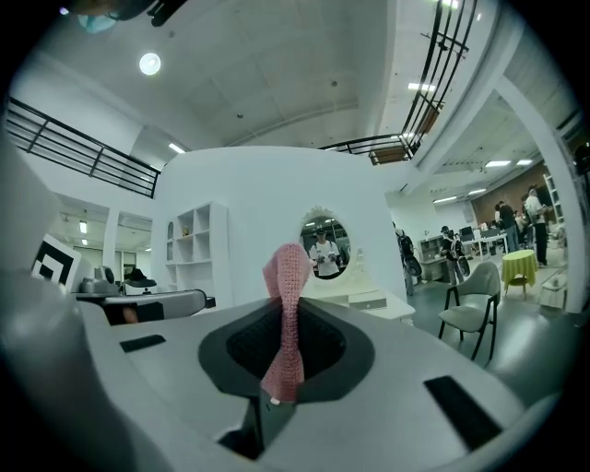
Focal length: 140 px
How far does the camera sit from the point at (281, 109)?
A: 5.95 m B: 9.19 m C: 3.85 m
C
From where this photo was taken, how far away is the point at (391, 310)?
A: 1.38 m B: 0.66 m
B
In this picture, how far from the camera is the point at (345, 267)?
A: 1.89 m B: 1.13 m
B
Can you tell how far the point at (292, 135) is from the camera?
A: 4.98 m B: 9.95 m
A
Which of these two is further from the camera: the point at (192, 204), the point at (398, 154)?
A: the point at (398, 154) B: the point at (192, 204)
A
